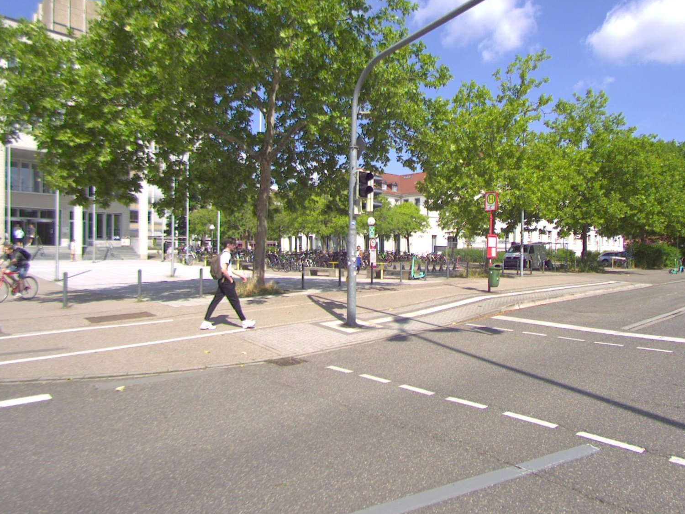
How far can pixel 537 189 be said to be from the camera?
796 inches

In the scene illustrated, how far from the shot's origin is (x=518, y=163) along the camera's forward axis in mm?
21006

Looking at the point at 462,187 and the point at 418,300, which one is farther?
the point at 462,187

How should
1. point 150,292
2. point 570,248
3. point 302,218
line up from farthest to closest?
point 570,248, point 302,218, point 150,292

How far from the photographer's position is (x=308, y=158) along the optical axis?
54.6ft

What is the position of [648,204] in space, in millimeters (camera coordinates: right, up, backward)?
(19627, 3261, -27852)

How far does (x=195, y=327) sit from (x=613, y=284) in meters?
16.3

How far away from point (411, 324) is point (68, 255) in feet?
134

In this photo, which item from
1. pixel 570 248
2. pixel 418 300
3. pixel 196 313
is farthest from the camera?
pixel 570 248

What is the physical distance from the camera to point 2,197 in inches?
1686

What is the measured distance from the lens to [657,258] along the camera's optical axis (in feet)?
138

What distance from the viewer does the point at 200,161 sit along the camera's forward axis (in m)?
16.0

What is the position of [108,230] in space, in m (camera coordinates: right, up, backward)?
(-24.39, 2.62, -49.18)

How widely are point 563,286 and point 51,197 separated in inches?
1834

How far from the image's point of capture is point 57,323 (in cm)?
907

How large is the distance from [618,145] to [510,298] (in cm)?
2110

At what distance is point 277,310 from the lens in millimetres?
10954

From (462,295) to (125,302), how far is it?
901 cm

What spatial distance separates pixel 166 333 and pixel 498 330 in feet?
21.1

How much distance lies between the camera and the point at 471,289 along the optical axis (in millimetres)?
14510

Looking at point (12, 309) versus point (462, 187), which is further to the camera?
point (462, 187)

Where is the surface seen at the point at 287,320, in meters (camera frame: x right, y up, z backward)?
(-1.17, -1.31, -9.94)

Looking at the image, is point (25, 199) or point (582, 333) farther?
point (25, 199)
